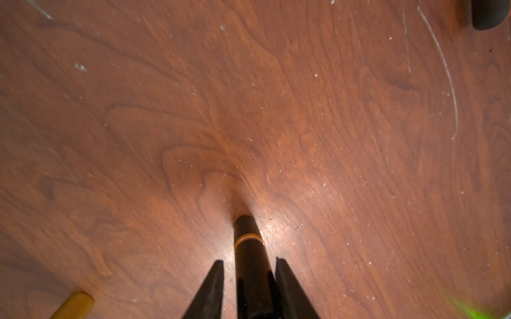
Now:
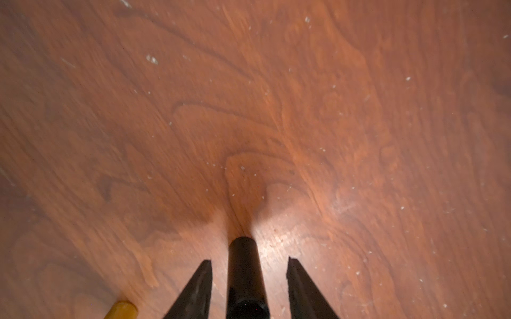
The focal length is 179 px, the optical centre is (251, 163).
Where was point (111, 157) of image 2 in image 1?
[50, 159]
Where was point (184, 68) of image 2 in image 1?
[113, 74]
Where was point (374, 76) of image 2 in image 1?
[287, 74]
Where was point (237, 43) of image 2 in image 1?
[161, 49]
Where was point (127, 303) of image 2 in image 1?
[82, 293]
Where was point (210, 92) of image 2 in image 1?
[141, 94]
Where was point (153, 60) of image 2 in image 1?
[82, 67]
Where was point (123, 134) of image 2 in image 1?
[60, 137]
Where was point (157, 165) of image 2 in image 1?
[97, 163]
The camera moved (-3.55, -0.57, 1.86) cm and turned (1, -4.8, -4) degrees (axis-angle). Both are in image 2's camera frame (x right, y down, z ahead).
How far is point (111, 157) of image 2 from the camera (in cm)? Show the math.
Same point in image 1: (50, 159)
Lens distortion: small
Without the rotation = (50, 159) rotated by (-1, 4.8, 4) degrees = (82, 150)
Parallax in x = 82 − 111 = -29 px
Pixels from centre = 82 − 251 = -169 px
Depth = (focal length × move right − pixels from centre × move ahead) ÷ parallax = (179 × (-3.55) − (-169) × 1.86) ÷ (-29) = (-635.45 − (-314.34)) ÷ (-29) = -321.11 ÷ (-29) = 11.1 cm
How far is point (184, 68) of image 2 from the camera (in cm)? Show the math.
Same point in image 1: (113, 74)
Lens distortion: small
Without the rotation = (113, 74) rotated by (-1, 4.8, 4) degrees = (142, 74)
Parallax in x = 142 − 184 = -42 px
Pixels from centre = 142 − 251 = -109 px
Depth = (focal length × move right − pixels from centre × move ahead) ÷ parallax = (179 × (-3.55) − (-109) × 1.86) ÷ (-42) = (-635.45 − (-202.74)) ÷ (-42) = -432.71 ÷ (-42) = 10.3 cm
